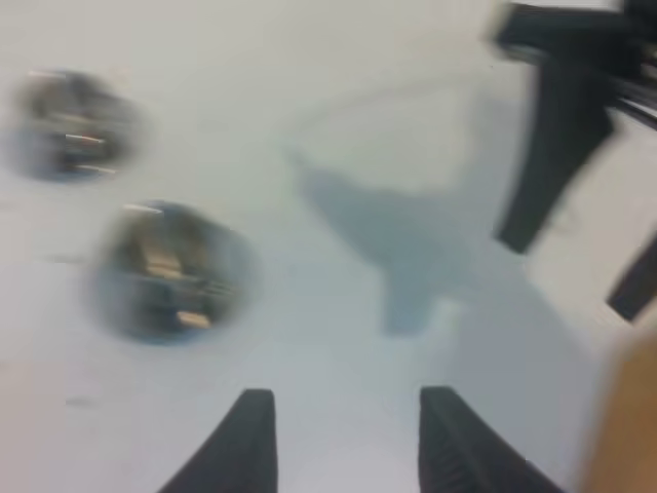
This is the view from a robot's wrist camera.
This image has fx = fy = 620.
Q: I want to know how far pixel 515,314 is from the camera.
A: About 374 mm
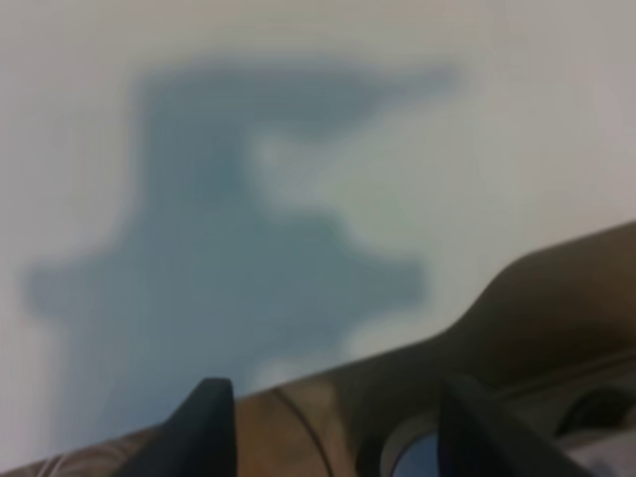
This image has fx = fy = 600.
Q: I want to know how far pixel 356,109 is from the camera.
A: About 332 mm
